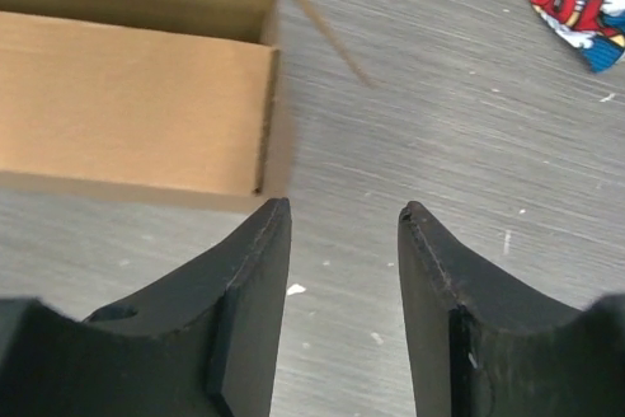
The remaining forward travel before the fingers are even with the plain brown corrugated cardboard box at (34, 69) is 0.071 m.
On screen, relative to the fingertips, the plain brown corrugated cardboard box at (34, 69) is higher.
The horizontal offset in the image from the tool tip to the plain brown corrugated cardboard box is 0.115 m to the left.
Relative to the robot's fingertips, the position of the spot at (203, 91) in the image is higher.
